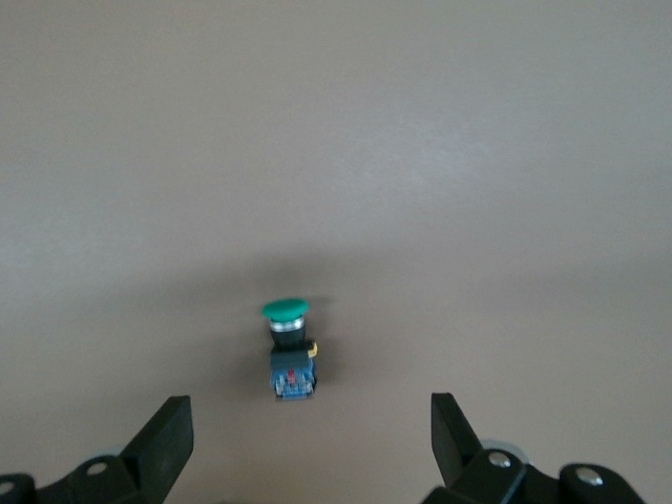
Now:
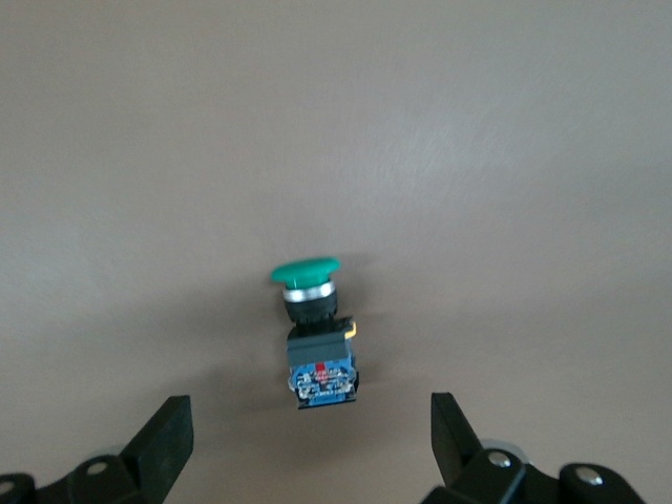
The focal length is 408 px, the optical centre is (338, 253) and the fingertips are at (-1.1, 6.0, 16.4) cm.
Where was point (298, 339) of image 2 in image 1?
[277, 354]
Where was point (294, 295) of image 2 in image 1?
[276, 326]
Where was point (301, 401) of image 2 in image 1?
[277, 396]
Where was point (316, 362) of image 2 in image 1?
[288, 369]
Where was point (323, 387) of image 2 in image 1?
[292, 388]
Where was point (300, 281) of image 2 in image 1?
[280, 318]
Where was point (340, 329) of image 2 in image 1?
[305, 348]
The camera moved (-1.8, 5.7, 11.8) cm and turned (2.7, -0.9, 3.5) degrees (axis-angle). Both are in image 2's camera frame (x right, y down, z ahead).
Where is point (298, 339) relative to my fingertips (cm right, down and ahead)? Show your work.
Same point in image 1: (277, 354)
Lens distortion: small
With the camera's turn undone = (277, 354) rotated by (-2.7, 0.9, -3.5) degrees = (290, 378)
Shift in y = 378 - 339 = 39 px
Pixels from centre = 378 - 253 = 125 px
Depth = (focal length · move down - pixels from centre · move ahead) / shift = (408 · 5.7 - 125 · 11.8) / 39 = (2325.6 - 1475) / 39 = 850.6 / 39 = 21.8 cm
Right of the camera = (x - centre x) · depth / focal length = (298 - 338) · 21.8 / 408 = -2.1 cm
Down from the camera = (y - centre y) · depth / focal length = (339 - 253) · 21.8 / 408 = 4.6 cm
From the fingertips = (right, down, depth) - fingertips = (-2.1, 4.6, 21.8) - (-1.1, 6.0, 16.4) = (-1.0, -1.4, 5.4) cm
Between the fingers? no
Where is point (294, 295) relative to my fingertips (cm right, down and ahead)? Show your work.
Same point in image 1: (276, 326)
Lens distortion: small
With the camera's turn undone = (276, 326) rotated by (-2.7, 0.9, -3.5) degrees = (287, 349)
Shift in y = 349 - 295 = 54 px
Pixels from centre = 349 - 253 = 96 px
Depth = (focal length · move down - pixels from centre · move ahead) / shift = (408 · 5.7 - 96 · 11.8) / 54 = (2325.6 - 1132.8) / 54 = 1192.8 / 54 = 22.1 cm
Right of the camera = (x - centre x) · depth / focal length = (294 - 338) · 22.1 / 408 = -2.4 cm
Down from the camera = (y - centre y) · depth / focal length = (295 - 253) · 22.1 / 408 = 2.3 cm
From the fingertips = (right, down, depth) - fingertips = (-2.4, 2.3, 22.1) - (-1.1, 6.0, 16.4) = (-1.3, -3.7, 5.7) cm
Between the fingers? no
